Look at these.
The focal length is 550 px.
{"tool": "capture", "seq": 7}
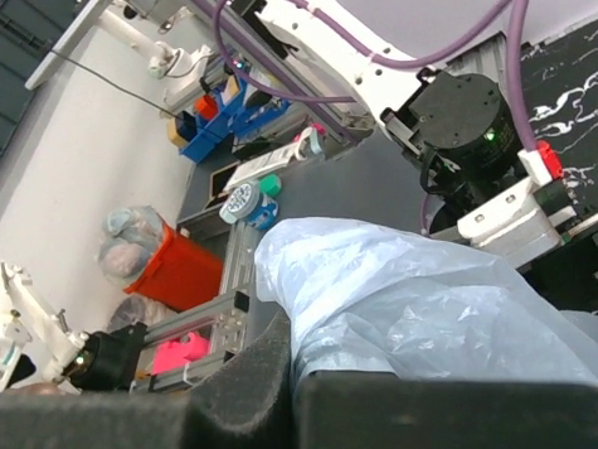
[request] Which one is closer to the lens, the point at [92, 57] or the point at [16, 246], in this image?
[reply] The point at [16, 246]
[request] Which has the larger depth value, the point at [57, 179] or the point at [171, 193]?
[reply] The point at [171, 193]
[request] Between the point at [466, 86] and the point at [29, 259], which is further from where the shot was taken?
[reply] The point at [29, 259]
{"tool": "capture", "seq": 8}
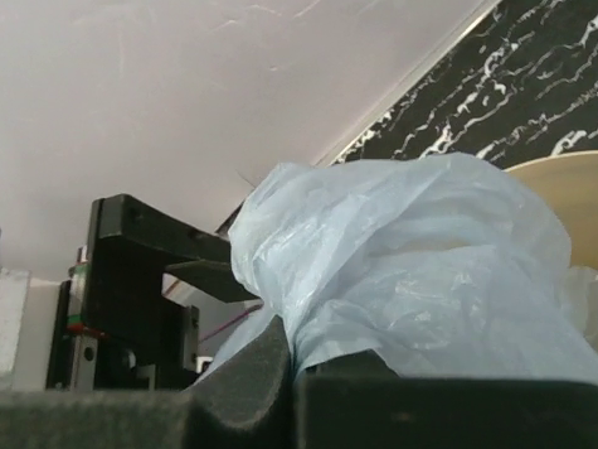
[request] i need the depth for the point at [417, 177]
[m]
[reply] 0.13 metres
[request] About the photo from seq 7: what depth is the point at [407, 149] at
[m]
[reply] 0.47 metres
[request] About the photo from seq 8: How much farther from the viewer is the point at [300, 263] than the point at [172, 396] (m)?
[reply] 0.09 metres
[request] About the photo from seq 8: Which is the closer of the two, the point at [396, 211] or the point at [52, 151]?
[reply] The point at [396, 211]
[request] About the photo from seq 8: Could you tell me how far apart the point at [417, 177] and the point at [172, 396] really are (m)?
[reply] 0.10 metres
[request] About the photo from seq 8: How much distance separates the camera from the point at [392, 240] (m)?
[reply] 0.13 metres
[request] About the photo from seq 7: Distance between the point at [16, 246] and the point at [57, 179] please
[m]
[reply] 0.36 metres
